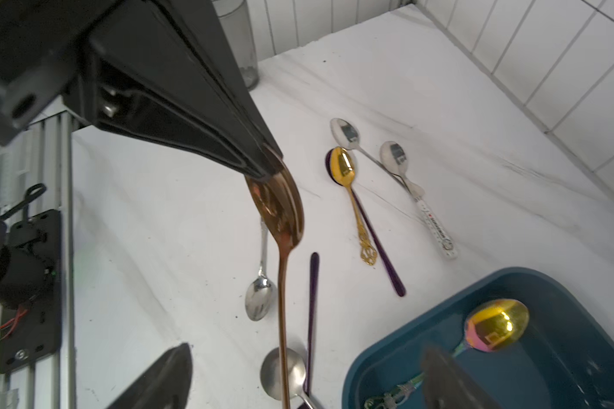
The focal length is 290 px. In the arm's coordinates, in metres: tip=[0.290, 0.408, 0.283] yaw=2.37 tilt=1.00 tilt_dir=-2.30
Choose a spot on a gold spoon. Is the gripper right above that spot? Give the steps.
Gold spoon: at (341, 163)
Going straight down, the gripper lands at: (320, 375)
Error right in the image ~ 0.035 m
Error up in the image ~ 0.249 m
Image right, in the arm's axes = (cos(yaw), sin(yaw)) = (cos(2.37), sin(2.37)) = (-0.717, 0.697)
Image up, in the arm's axes = (-sin(yaw), cos(yaw)) = (-0.697, -0.717)
Move = error right * image right + error up * image up = 0.035 * (-0.717, 0.697) + 0.249 * (-0.697, -0.717) = (-0.199, -0.154) m
Target = tip + move = (0.290, 0.408) + (-0.199, -0.154) = (0.091, 0.254) m
Length of the move = sqrt((-0.199)**2 + (-0.154)**2) = 0.252 m
Lined up (within 0.02 m)? 0.252 >= 0.02, so no
